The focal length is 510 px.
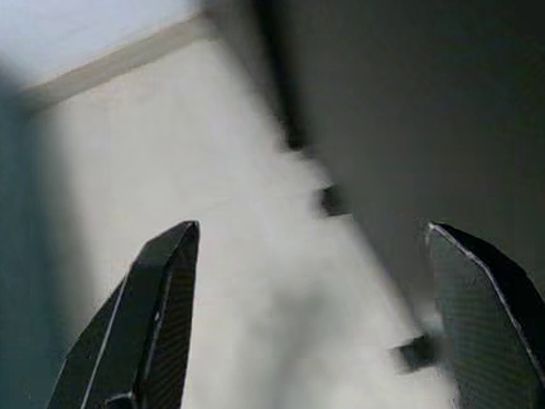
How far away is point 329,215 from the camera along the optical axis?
88.1 centimetres

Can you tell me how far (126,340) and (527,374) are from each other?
55 mm

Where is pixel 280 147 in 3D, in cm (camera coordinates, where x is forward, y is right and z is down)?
(98.4, 1.6, -10.9)

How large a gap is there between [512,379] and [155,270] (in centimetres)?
5.6

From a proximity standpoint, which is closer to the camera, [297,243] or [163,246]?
[163,246]

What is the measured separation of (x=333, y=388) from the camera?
0.767m

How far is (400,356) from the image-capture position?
2.509 ft

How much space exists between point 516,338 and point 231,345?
2.563 ft

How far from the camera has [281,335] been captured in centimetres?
81.6

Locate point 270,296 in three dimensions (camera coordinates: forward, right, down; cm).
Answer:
(84.7, -0.2, 14.6)

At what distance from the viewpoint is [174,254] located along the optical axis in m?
0.089

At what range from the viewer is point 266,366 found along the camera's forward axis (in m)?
0.800

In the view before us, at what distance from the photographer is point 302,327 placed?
81.5 centimetres

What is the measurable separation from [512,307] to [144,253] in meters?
0.062

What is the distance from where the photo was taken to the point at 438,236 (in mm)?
105

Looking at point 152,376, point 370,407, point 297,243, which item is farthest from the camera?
point 297,243

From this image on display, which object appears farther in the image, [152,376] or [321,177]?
[321,177]

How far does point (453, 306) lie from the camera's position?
10.0cm

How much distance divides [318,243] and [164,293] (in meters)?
0.795

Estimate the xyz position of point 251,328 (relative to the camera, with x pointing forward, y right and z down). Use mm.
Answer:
(830, -32, 194)

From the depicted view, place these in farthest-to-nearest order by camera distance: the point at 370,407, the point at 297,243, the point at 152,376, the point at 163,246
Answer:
the point at 297,243 → the point at 370,407 → the point at 163,246 → the point at 152,376
